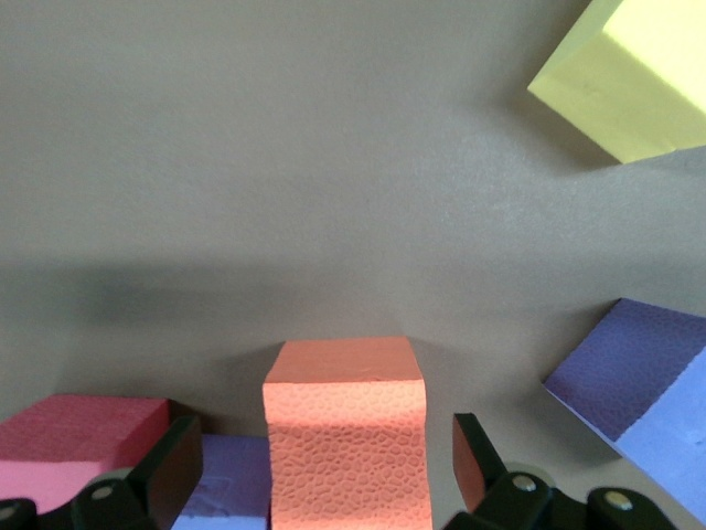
- Euclidean distance to the orange block at pixel column 344, row 436 from fingertips: 1.4 cm
